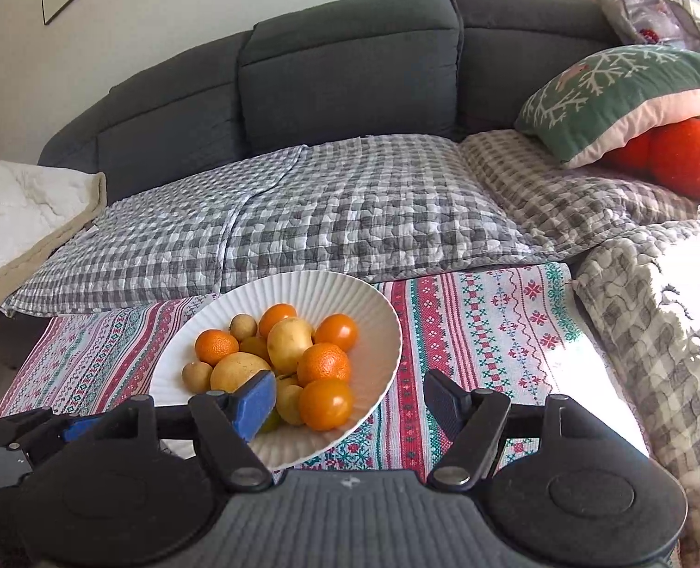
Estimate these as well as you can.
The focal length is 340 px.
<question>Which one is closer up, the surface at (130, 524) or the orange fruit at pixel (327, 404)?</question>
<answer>the surface at (130, 524)</answer>
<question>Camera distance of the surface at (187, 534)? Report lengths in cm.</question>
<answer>4 cm</answer>
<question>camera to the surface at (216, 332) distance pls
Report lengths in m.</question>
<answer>0.27 m</answer>
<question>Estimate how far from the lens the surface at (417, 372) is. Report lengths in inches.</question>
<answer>10 in</answer>
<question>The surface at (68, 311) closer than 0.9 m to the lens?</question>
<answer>yes</answer>
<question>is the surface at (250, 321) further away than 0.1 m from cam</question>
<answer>yes</answer>
